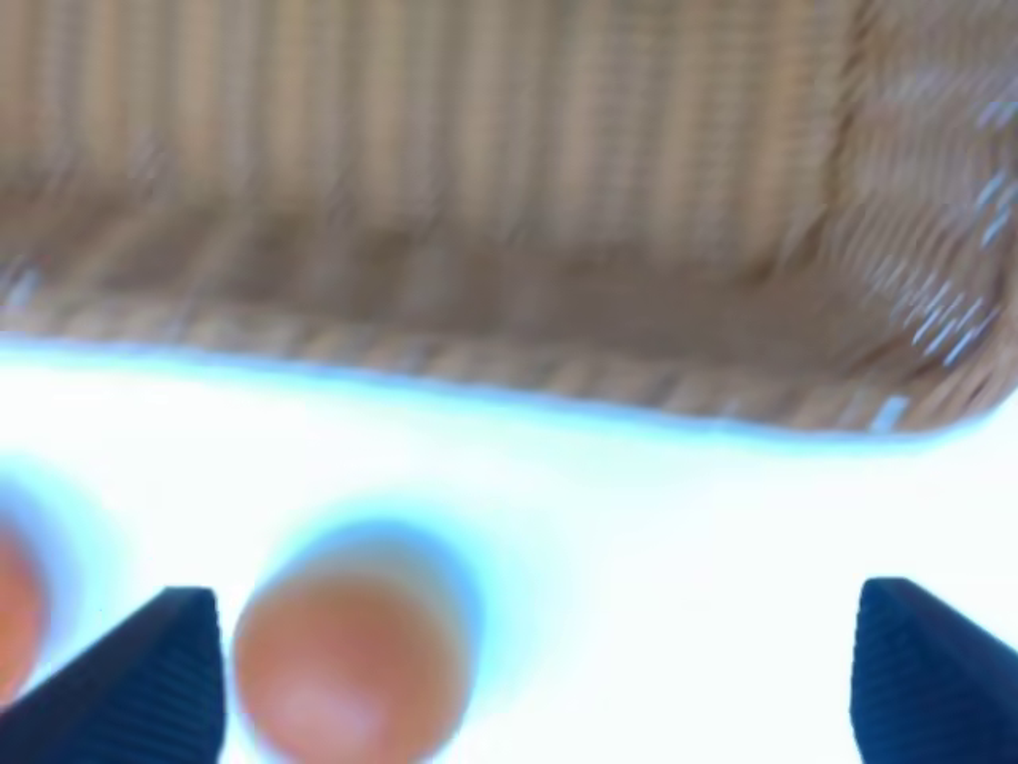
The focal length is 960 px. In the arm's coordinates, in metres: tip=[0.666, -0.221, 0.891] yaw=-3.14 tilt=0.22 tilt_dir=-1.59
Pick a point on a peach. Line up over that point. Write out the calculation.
Peach: pixel (349, 659)
Spot straight below the gripper: (520, 399)
Gap right in the image ≈ -0.045 m
Gap up in the image ≈ -0.063 m
Image right, in the arm's axes = (cos(yaw), sin(yaw)) = (cos(-3.14), sin(-3.14)) = (-1.000, -0.002)
Image up, in the arm's axes = (-sin(yaw), cos(yaw)) = (0.002, -1.000)
Move = gap right × image right + gap up × image up = -0.045 × (-1.000, -0.002) + (-0.063) × (0.002, -1.000) = (0.045, 0.063) m
New position = tip + move = (0.666, -0.221) + (0.045, 0.063) = (0.711, -0.158) m
Distance to move = √(0.045² + 0.063²) = 0.077 m
Lined up before moving (within 0.02 m)? 0.077 ≥ 0.02, so no
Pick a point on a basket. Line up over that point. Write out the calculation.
Basket: pixel (476, 237)
Spot straight below the gripper: (520, 399)
Gap right in the image ≈ -0.012 m
Gap up in the image ≈ 0.046 m
Image right, in the arm's axes = (cos(yaw), sin(yaw)) = (cos(-3.14), sin(-3.14)) = (-1.000, -0.002)
Image up, in the arm's axes = (-sin(yaw), cos(yaw)) = (0.002, -1.000)
Move = gap right × image right + gap up × image up = -0.012 × (-1.000, -0.002) + 0.046 × (0.002, -1.000) = (0.012, -0.046) m
New position = tip + move = (0.666, -0.221) + (0.012, -0.046) = (0.678, -0.267) m
Distance to move = √(0.012² + (-0.046)²) = 0.048 m
Lined up before moving (within 0.02 m)? 0.048 ≥ 0.02, so no
